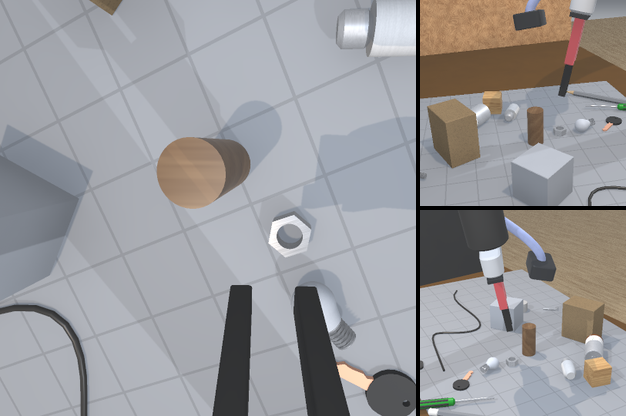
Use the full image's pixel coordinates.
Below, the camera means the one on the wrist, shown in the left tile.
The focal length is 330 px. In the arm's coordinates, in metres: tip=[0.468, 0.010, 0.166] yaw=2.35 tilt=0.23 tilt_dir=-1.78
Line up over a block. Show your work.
Block: at (15, 228)
Where the gripper would land: (284, 236)
Offset right in the image ≈ -0.120 m
Offset up in the image ≈ 0.008 m
Image right, in the arm's axes = (cos(yaw), sin(yaw)) = (cos(2.35), sin(2.35)) = (-0.703, 0.711)
Image up, in the arm's axes = (-sin(yaw), cos(yaw)) = (-0.711, -0.703)
Move = offset right · image right + offset up · image up = -0.120 · (-0.703, 0.711) + 0.008 · (-0.711, -0.703) = (0.079, -0.091) m
Goal = tip + move = (0.468, 0.010) + (0.079, -0.091) = (0.547, -0.081) m
Distance to move = √(0.079² + (-0.091)²) = 0.121 m
Already lined up (within 0.02 m)? 0.121 ≥ 0.02, so no
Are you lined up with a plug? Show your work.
Plug: at (400, 28)
Where the gripper would land: (284, 236)
Offset right in the image ≈ 0.043 m
Offset up in the image ≈ 0.094 m
Image right, in the arm's axes = (cos(yaw), sin(yaw)) = (cos(2.35), sin(2.35)) = (-0.703, 0.711)
Image up, in the arm's axes = (-sin(yaw), cos(yaw)) = (-0.711, -0.703)
Move = offset right · image right + offset up · image up = 0.043 · (-0.703, 0.711) + 0.094 · (-0.711, -0.703) = (-0.097, -0.036) m
Goal = tip + move = (0.468, 0.010) + (-0.097, -0.036) = (0.371, -0.026) m
Distance to move = √((-0.097)² + (-0.036)²) = 0.103 m
Lined up (within 0.02 m)? 0.103 ≥ 0.02, so no
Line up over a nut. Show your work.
Nut: at (289, 246)
Where the gripper would land: (284, 236)
Offset right in the image ≈ 0.003 m
Offset up in the image ≈ -0.003 m
Image right, in the arm's axes = (cos(yaw), sin(yaw)) = (cos(2.35), sin(2.35)) = (-0.703, 0.711)
Image up, in the arm's axes = (-sin(yaw), cos(yaw)) = (-0.711, -0.703)
Move = offset right · image right + offset up · image up = 0.003 · (-0.703, 0.711) + (-0.003) · (-0.711, -0.703) = (0.000, 0.004) m
Goal = tip + move = (0.468, 0.010) + (0.000, 0.004) = (0.468, 0.014) m
Distance to move = √(0.000² + 0.004²) = 0.004 m
Already lined up (within 0.02 m)? 0.004 < 0.02, so yes
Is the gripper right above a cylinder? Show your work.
Cylinder: at (201, 170)
Where the gripper would land: (284, 236)
Offset right in the image ≈ -0.027 m
Offset up in the image ≈ 0.038 m
Image right, in the arm's axes = (cos(yaw), sin(yaw)) = (cos(2.35), sin(2.35)) = (-0.703, 0.711)
Image up, in the arm's axes = (-sin(yaw), cos(yaw)) = (-0.711, -0.703)
Move = offset right · image right + offset up · image up = -0.027 · (-0.703, 0.711) + 0.038 · (-0.711, -0.703) = (-0.008, -0.046) m
Goal = tip + move = (0.468, 0.010) + (-0.008, -0.046) = (0.460, -0.036) m
Distance to move = √((-0.008)² + (-0.046)²) = 0.047 m
Lined up (within 0.02 m)? 0.047 ≥ 0.02, so no
